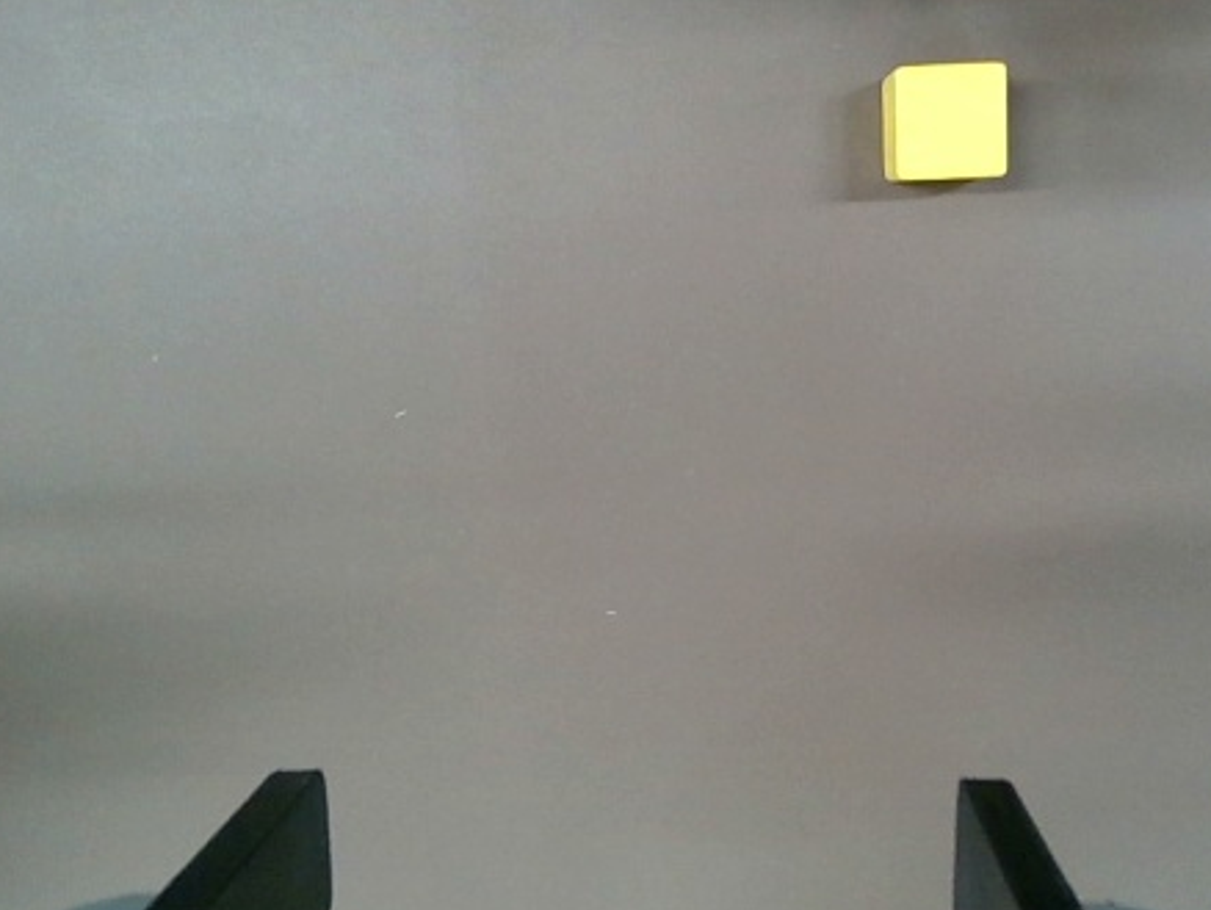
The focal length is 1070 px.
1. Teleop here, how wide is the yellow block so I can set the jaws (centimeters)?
The yellow block: about 5.4 centimeters.
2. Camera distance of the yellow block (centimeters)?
46.8 centimeters, roughly.
